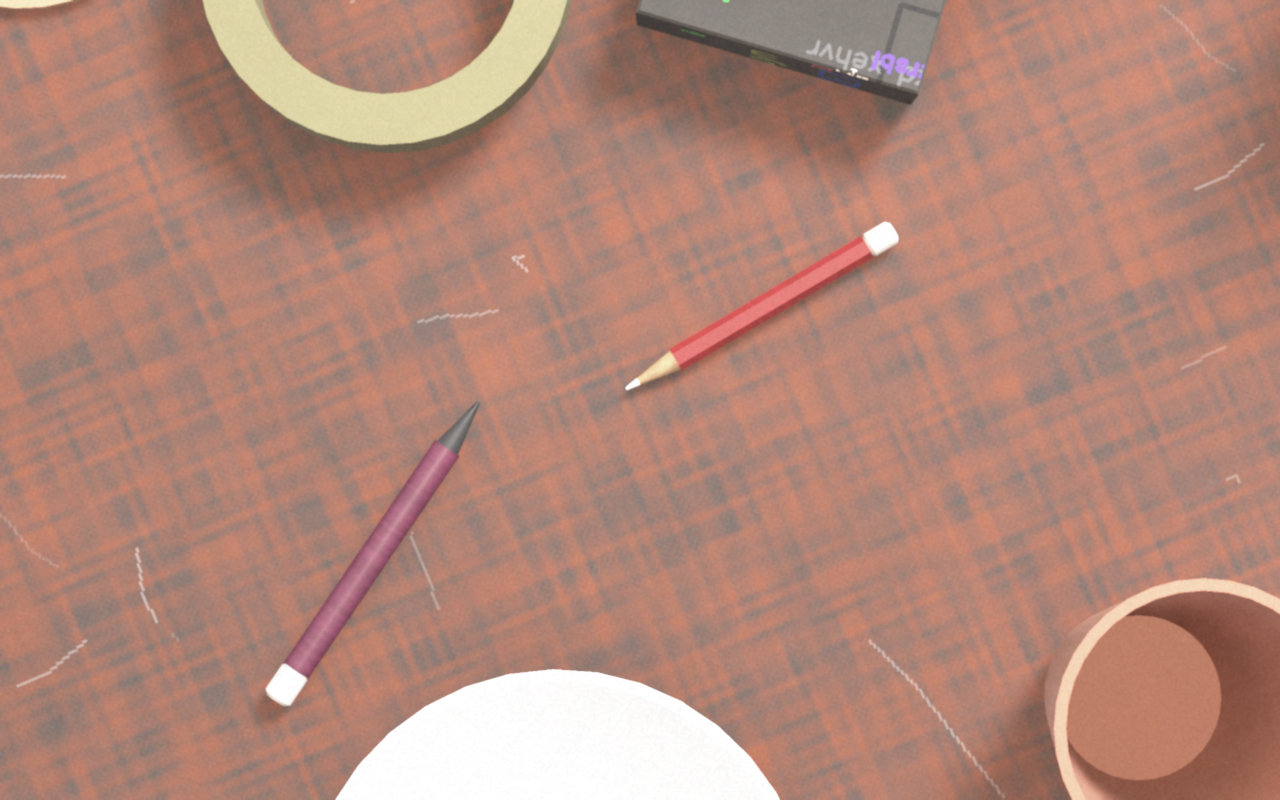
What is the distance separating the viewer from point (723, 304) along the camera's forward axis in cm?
90.9

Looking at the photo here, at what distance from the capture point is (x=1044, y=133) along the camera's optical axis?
910 millimetres

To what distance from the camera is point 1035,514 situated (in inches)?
35.73

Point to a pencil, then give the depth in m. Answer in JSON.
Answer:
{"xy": [771, 303], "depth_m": 0.902}

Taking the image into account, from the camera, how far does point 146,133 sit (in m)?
0.910

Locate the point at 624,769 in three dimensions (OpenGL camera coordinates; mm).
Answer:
(-4, -104, -899)

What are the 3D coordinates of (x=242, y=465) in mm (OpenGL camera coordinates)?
(-113, -19, -908)

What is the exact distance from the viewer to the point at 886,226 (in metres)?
0.903

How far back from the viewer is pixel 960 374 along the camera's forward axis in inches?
35.76

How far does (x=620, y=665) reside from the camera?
907mm

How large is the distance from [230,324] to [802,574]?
0.178 m

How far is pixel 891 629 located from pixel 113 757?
0.735 feet

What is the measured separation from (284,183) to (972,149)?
0.644ft

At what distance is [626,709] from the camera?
0.886 meters

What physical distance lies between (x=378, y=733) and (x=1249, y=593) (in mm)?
255
